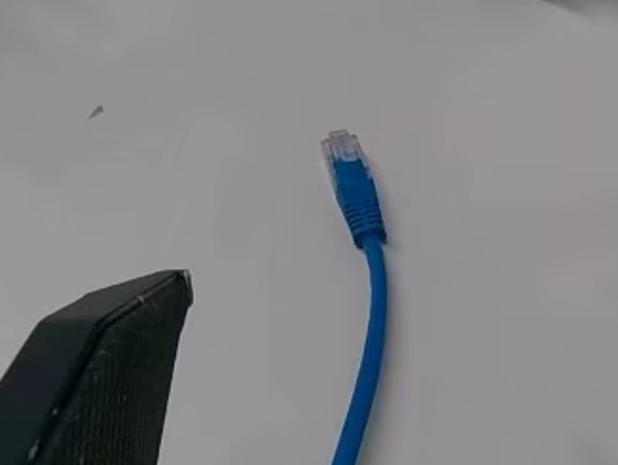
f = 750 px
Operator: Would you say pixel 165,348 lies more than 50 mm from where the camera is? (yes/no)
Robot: yes
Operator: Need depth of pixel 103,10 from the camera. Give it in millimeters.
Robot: ~286 mm
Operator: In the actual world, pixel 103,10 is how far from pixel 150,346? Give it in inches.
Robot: ~8.9 in
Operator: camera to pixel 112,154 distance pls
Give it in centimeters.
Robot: ~23.7 cm
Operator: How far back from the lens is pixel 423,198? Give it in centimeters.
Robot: ~22.3 cm
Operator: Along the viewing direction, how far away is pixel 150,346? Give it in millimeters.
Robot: ~89 mm
